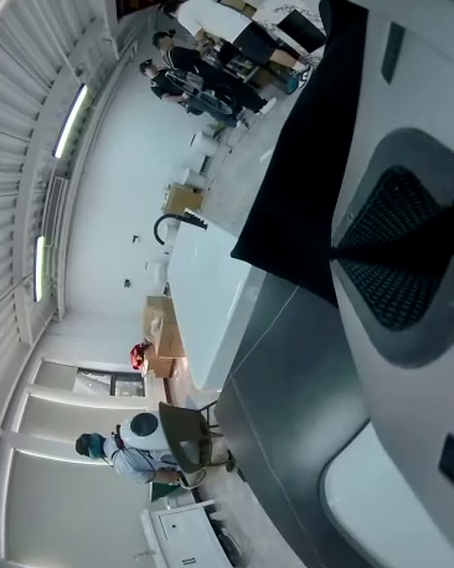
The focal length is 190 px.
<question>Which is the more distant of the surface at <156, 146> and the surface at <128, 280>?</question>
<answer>surface at <128, 280></answer>
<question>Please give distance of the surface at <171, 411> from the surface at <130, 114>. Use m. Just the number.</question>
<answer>4.94</answer>
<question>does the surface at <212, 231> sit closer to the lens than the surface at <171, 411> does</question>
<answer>Yes</answer>
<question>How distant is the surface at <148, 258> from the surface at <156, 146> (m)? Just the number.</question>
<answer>2.56</answer>
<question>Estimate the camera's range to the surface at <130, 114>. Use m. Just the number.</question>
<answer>2.78</answer>
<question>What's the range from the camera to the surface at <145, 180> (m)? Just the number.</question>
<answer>3.55</answer>
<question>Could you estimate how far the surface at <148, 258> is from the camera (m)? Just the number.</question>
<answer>4.34</answer>
